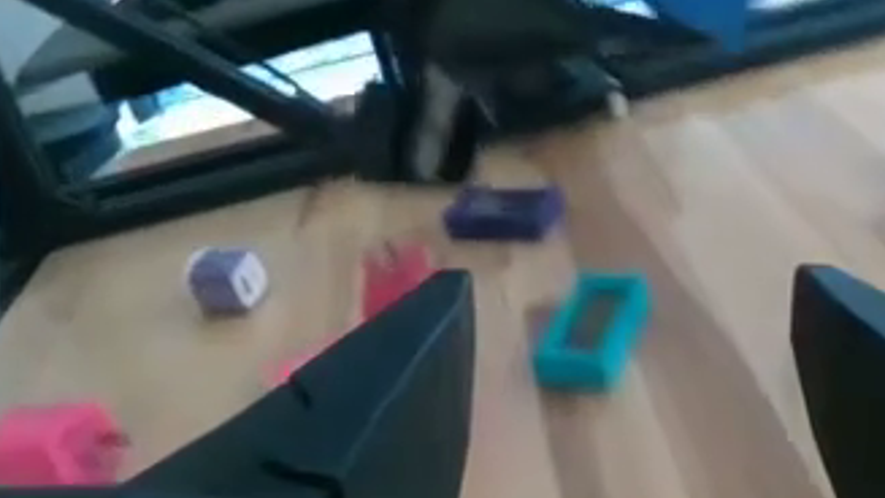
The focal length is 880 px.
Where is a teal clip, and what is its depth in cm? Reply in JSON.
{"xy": [591, 334], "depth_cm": 38.5}
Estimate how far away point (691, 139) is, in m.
0.568
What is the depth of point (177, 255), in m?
0.569
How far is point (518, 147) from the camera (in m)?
0.608
